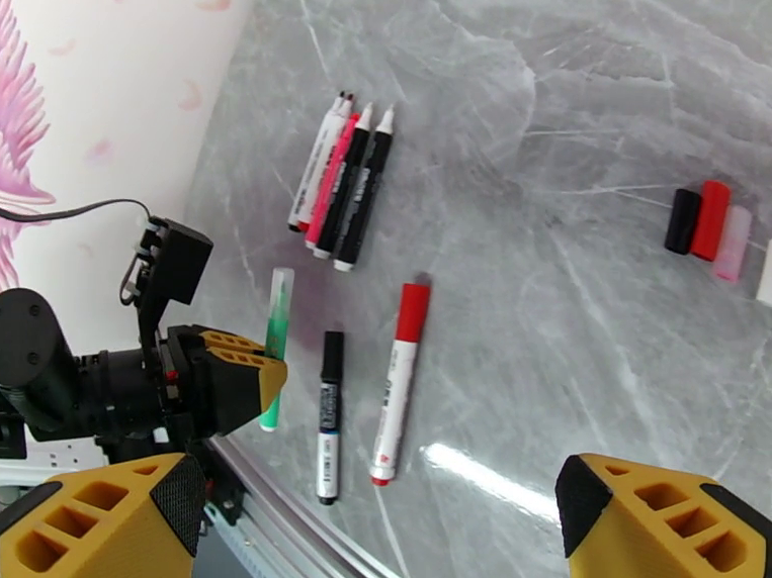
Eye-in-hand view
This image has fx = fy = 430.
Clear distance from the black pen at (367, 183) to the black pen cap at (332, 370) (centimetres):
4.7
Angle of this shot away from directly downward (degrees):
43
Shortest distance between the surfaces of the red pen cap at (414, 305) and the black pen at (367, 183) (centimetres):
6.2
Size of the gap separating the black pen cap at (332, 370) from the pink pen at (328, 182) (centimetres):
7.3
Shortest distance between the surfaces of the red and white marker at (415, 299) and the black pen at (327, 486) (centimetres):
4.8
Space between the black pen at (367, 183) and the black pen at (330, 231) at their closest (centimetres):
1.7
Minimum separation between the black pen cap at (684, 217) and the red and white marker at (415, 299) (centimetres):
15.5
